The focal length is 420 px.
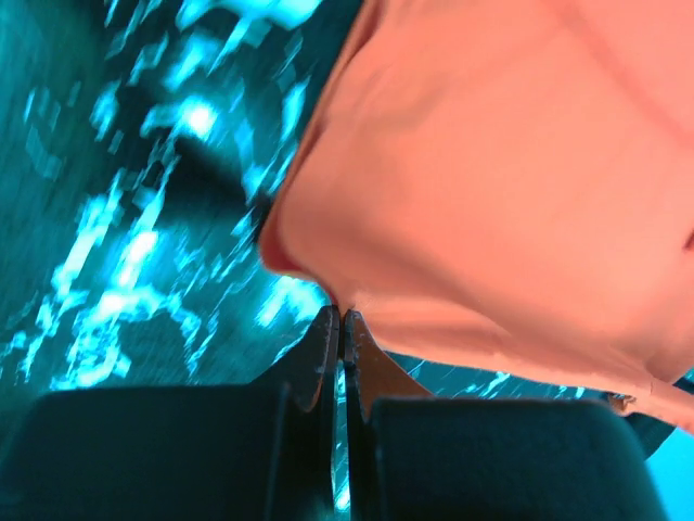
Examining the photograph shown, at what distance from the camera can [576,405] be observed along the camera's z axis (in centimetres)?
3.3

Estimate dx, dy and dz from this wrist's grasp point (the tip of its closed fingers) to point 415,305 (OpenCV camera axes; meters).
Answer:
(0.040, 0.004, 0.090)

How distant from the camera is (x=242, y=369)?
215mm

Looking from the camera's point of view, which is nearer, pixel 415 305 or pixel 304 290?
pixel 304 290

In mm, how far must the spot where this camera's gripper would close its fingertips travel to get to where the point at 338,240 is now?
60

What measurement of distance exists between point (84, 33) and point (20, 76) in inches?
0.87

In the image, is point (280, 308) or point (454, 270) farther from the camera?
point (454, 270)

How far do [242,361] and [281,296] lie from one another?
0.132 feet

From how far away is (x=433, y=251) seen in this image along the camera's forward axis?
0.239 m

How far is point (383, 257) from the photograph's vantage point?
8.64 inches

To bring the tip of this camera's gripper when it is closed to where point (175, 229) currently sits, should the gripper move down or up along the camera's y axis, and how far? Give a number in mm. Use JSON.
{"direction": "up", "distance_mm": 33}

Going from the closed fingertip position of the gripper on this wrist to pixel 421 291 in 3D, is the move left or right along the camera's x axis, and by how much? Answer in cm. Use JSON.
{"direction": "right", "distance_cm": 4.3}

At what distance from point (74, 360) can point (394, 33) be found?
0.186m

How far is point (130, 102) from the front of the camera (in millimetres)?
138

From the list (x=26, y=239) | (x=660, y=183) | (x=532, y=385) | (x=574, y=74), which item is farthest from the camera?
(x=532, y=385)

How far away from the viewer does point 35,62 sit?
0.122 m

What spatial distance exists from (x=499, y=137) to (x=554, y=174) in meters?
0.059

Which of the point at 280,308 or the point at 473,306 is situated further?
the point at 473,306

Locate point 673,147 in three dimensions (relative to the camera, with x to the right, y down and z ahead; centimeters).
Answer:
(23.6, -8.5, 30.3)

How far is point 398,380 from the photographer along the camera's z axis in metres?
0.085

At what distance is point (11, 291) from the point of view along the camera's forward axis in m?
0.147

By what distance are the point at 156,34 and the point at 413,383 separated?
13.1cm

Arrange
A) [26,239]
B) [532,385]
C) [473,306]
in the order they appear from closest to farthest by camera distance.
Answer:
[26,239] < [473,306] < [532,385]

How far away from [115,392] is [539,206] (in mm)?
274

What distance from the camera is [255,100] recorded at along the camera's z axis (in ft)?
0.514

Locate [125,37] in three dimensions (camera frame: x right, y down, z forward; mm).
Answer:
(-69, -70, 129)

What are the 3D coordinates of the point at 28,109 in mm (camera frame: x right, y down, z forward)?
(-97, -47, 126)
